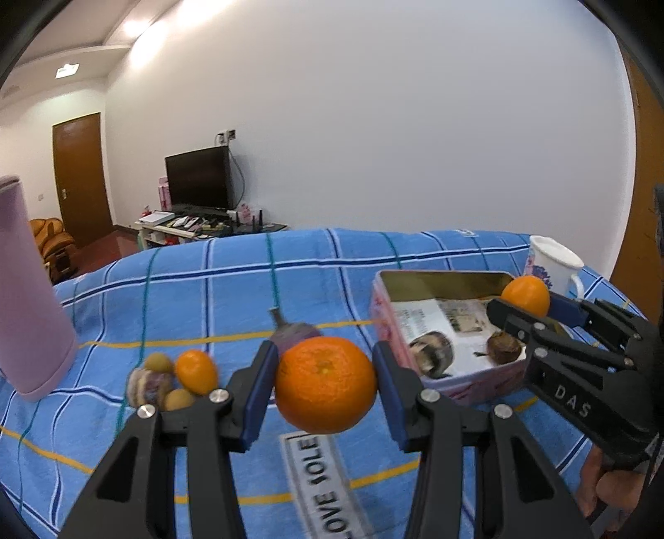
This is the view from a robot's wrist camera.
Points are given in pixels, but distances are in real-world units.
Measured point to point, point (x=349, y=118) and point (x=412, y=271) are 46.6 inches apart.
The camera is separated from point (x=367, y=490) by 4.7 inches.
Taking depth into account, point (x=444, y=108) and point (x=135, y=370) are 53.2 inches apart.
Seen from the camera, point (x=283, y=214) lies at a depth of 61.2 inches.
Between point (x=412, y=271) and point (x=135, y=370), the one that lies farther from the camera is point (x=412, y=271).
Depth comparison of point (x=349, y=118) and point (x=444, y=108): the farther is point (x=349, y=118).
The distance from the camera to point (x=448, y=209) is 43.6 inches.
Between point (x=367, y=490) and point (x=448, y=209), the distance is 49.2 inches.
